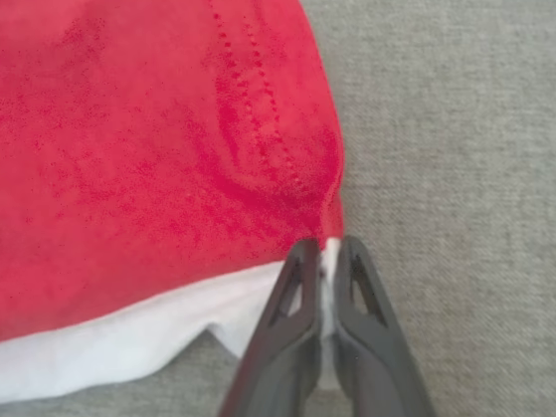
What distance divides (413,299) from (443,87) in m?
0.062

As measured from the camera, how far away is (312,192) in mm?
118

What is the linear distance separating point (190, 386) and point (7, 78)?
92 millimetres

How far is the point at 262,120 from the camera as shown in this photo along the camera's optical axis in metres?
0.121

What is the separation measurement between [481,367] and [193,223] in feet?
0.246

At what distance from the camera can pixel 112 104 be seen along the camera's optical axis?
13.1 cm

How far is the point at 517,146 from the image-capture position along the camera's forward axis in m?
0.120

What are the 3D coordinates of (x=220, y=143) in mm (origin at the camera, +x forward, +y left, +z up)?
(124, 14, 16)

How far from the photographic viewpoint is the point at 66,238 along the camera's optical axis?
12.4 centimetres

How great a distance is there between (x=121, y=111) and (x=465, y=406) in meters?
0.108

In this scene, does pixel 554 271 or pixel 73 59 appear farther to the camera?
pixel 73 59

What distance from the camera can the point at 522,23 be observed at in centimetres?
14.0

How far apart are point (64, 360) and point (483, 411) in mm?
95

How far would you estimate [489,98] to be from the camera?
0.423ft

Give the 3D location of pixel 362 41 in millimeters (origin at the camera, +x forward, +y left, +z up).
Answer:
(146, -25, 50)

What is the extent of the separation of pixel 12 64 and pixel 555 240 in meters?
0.143

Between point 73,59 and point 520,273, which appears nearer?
point 520,273

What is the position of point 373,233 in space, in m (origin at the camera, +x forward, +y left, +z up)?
(0.116, -0.023, -0.006)

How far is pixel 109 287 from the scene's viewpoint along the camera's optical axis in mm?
120

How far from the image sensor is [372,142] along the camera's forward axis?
0.128 m

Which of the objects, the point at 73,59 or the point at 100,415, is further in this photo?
the point at 73,59
